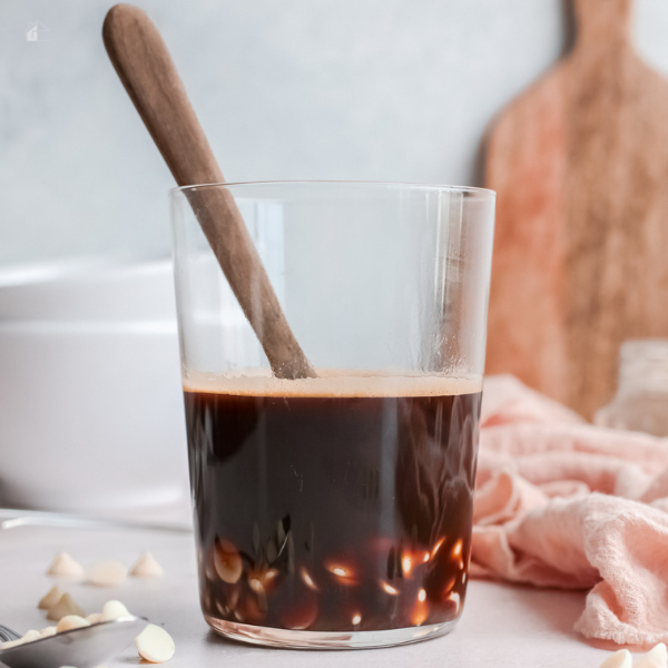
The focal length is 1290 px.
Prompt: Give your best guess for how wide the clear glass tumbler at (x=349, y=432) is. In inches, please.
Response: 2.9 in.

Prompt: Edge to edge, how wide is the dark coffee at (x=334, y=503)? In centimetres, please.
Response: 7.0 cm.

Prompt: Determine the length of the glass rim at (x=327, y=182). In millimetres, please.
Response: 85 mm.

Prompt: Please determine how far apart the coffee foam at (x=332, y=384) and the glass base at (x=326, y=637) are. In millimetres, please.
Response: 63 mm.

